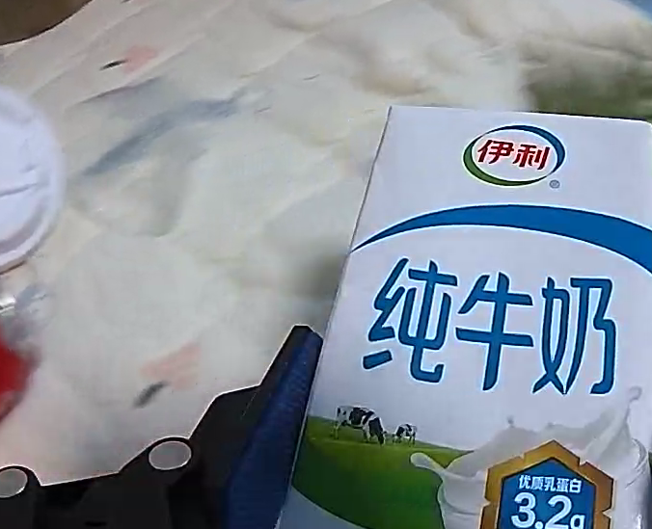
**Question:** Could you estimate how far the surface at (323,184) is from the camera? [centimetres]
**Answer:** 25 cm

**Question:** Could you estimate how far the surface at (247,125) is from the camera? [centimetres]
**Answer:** 28 cm

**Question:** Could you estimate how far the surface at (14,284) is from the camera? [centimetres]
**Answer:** 26 cm

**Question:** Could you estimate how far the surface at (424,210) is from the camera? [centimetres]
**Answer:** 12 cm

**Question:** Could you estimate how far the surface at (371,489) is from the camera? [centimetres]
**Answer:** 10 cm

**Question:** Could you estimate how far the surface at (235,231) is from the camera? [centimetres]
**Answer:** 25 cm

